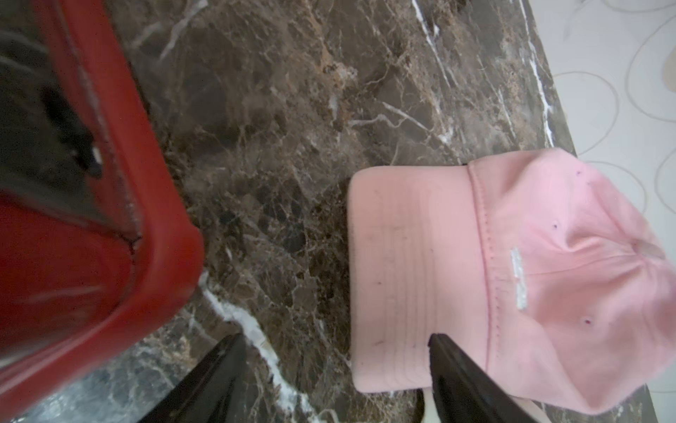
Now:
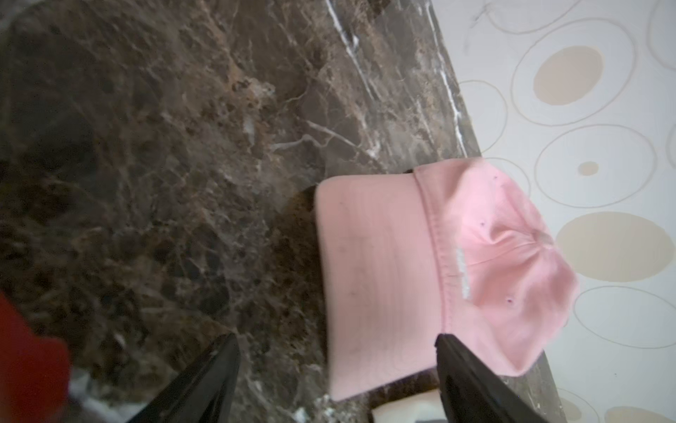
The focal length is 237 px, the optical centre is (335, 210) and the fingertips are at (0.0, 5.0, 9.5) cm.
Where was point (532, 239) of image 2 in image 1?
[631, 250]
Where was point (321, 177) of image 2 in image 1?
[389, 155]
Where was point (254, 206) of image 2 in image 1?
[331, 171]
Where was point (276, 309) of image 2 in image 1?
[342, 264]
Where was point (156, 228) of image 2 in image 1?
[259, 176]
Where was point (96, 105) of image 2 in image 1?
[230, 79]
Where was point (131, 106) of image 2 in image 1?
[251, 81]
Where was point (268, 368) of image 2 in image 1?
[331, 312]
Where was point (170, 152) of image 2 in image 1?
[274, 118]
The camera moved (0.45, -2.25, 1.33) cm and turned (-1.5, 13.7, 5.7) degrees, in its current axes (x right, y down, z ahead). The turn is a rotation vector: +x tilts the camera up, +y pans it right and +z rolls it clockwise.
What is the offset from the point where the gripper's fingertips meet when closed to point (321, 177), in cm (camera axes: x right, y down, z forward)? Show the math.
In image 1: (389, 155)
Lens distortion: small
Corrected for the turn = (389, 155) rotated by (1.5, -13.7, -5.7) degrees = (326, 147)
Shift in y = 147 - 177 = -30 px
Pixels from centre = 147 - 210 = -63 px
Depth = (focal length * move down - pixels from centre * move ahead) / shift = (237 * (-2.25) - (-63) * 1.33) / (-30) = (-533.25 - (-83.79)) / (-30) = -449.46 / (-30) = 15.0 cm
Right of the camera ~ -0.9 cm
Down from the camera ~ -1.9 cm
Offset = (right, down, depth) - fingertips = (-0.9, -1.9, 15.0) - (0.0, 5.0, 9.5) = (-0.9, -6.9, 5.5) cm
Between the fingers? no
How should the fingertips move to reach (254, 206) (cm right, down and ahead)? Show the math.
In image 1: (331, 171)
Lens distortion: small, but non-square pixels can throw off triangulation
Estimated depth ~ 12.9 cm
Right of the camera = (x - centre x) * depth / focal length = (254 - 335) * 12.9 / 237 = -4.4 cm
Down from the camera = (y - centre y) * depth / focal length = (206 - 210) * 12.9 / 237 = -0.2 cm
Offset = (right, down, depth) - fingertips = (-4.4, -0.2, 12.9) - (0.0, 5.0, 9.5) = (-4.4, -5.2, 3.4) cm
Between the fingers? no
